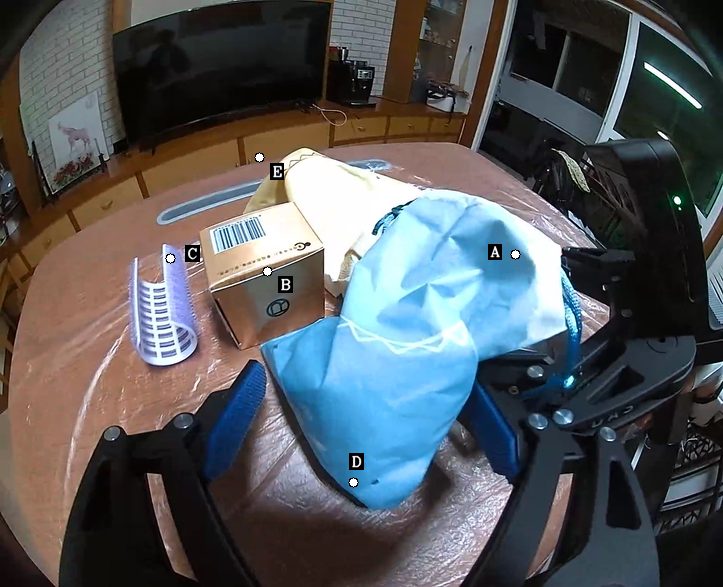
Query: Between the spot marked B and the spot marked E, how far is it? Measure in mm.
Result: 1557 millimeters.
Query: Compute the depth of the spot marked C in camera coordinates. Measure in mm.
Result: 143 millimeters.
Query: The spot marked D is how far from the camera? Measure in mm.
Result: 85 millimeters.
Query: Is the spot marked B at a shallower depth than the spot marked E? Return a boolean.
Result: True
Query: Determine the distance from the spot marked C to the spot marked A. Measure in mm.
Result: 179 millimeters.
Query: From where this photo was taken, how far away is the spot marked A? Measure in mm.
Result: 78 millimeters.
